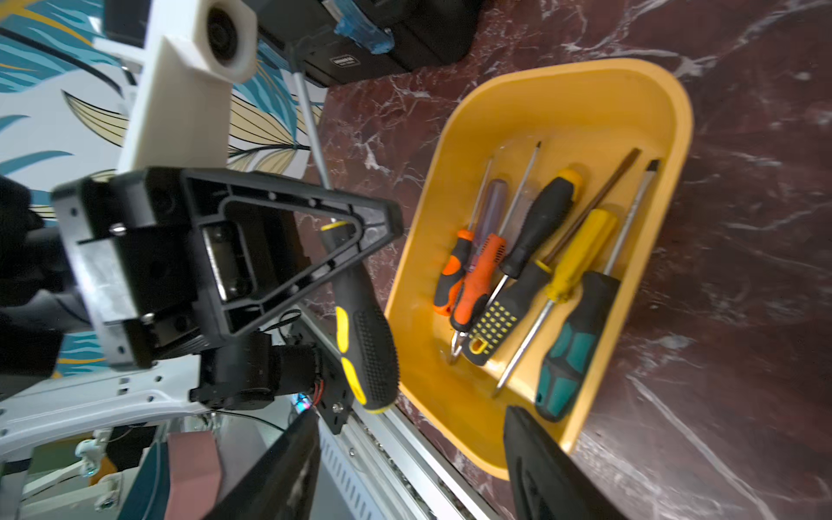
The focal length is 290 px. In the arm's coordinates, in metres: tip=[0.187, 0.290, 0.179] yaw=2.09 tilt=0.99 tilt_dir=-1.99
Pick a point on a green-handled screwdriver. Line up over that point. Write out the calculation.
Green-handled screwdriver: at (573, 355)
Going straight down, the gripper lands at: (551, 384)
Gap right in the image ~ 0.015 m
Gap up in the image ~ 0.018 m
Image right, in the arm's axes = (cos(yaw), sin(yaw)) = (cos(2.09), sin(2.09)) = (-0.496, 0.868)
Image up, in the arm's axes = (-sin(yaw), cos(yaw)) = (-0.868, -0.496)
Move = gap right * image right + gap up * image up = 0.015 * (-0.496, 0.868) + 0.018 * (-0.868, -0.496) = (-0.023, 0.004) m
Goal = tip + move = (0.187, 0.290) + (-0.023, 0.004) = (0.164, 0.294) m
Distance to move = sqrt((-0.023)**2 + 0.004**2) = 0.023 m
Lined up before the move (within 0.02 m)? 0.023 >= 0.02, so no
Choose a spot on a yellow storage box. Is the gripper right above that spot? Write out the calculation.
Yellow storage box: at (680, 116)
Going straight down, the gripper lands at: (551, 384)
Gap right in the image ~ 0.088 m
Gap up in the image ~ 0.125 m
Image right, in the arm's axes = (cos(yaw), sin(yaw)) = (cos(2.09), sin(2.09)) = (-0.496, 0.868)
Image up, in the arm's axes = (-sin(yaw), cos(yaw)) = (-0.868, -0.496)
Move = gap right * image right + gap up * image up = 0.088 * (-0.496, 0.868) + 0.125 * (-0.868, -0.496) = (-0.152, 0.014) m
Goal = tip + move = (0.187, 0.290) + (-0.152, 0.014) = (0.035, 0.304) m
Distance to move = sqrt((-0.152)**2 + 0.014**2) = 0.153 m
Lined up (within 0.02 m)? 0.153 >= 0.02, so no
